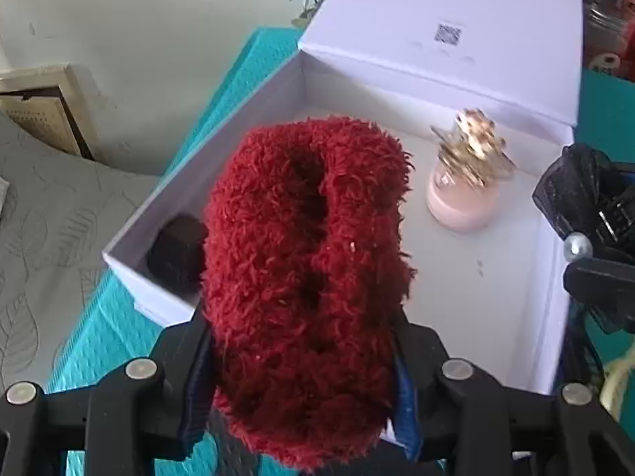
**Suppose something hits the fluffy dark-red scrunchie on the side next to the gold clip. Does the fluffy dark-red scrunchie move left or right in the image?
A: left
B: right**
A

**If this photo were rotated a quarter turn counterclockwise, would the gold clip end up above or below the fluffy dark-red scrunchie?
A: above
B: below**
A

